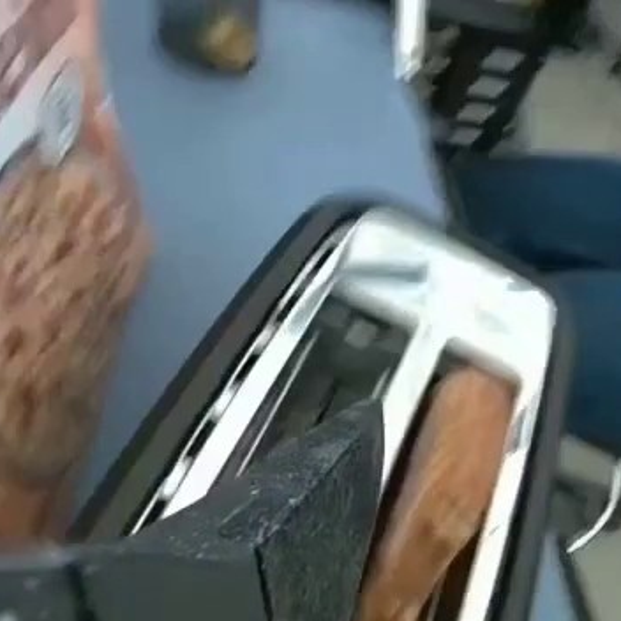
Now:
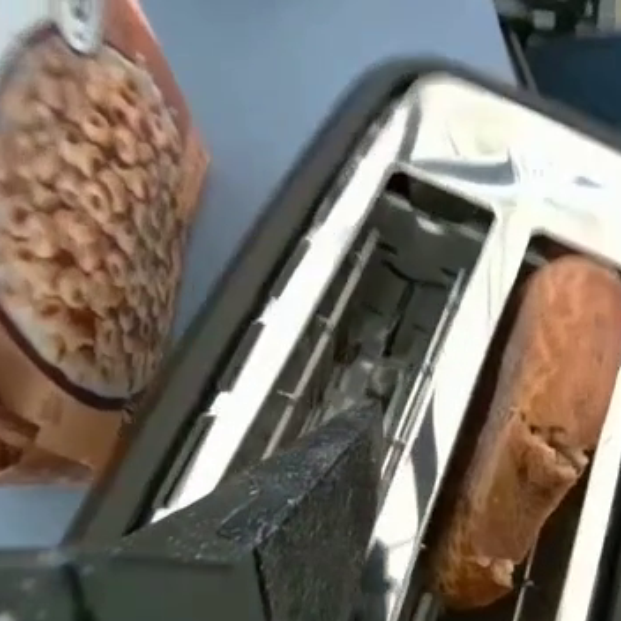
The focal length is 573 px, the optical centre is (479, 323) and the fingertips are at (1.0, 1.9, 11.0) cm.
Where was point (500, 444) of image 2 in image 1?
[410, 513]
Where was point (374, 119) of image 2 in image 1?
[324, 241]
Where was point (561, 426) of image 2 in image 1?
[460, 496]
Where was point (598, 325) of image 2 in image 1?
[490, 423]
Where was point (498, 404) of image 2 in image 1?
[410, 482]
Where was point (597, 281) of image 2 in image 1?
[492, 392]
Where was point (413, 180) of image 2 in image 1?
[348, 298]
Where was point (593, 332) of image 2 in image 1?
[486, 428]
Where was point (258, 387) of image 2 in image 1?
[213, 466]
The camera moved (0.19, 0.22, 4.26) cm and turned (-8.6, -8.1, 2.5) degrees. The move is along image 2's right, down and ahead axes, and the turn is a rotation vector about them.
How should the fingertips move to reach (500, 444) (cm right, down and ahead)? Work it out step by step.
Match in image 1: (410, 513)
Lens distortion: small, but the point shifts too little to triangulate reliably
Depth ≈ 13.3 cm
Right of the camera = (x − centre x) × depth ÷ focal length = (500 − 479) × 13.3 ÷ 573 = 0.5 cm
Down from the camera = (y − centre y) × depth ÷ focal length = (444 − 323) × 13.3 ÷ 573 = 2.8 cm
Offset = (right, down, depth) − fingertips = (0.5, 2.8, 13.3) − (1.0, 1.9, 11.0) = (-0.5, 0.9, 2.3) cm
Between the fingers? no
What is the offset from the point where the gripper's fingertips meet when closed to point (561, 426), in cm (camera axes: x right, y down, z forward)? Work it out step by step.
Match in image 1: (460, 496)
Lens distortion: small, but the point shifts too little to triangulate reliably
Depth ≈ 13.3 cm
Right of the camera = (x − centre x) × depth ÷ focal length = (561 − 479) × 13.3 ÷ 573 = 1.9 cm
Down from the camera = (y − centre y) × depth ÷ focal length = (426 − 323) × 13.3 ÷ 573 = 2.4 cm
Offset = (right, down, depth) − fingertips = (1.9, 2.4, 13.3) − (1.0, 1.9, 11.0) = (0.9, 0.5, 2.3) cm
Between the fingers? no
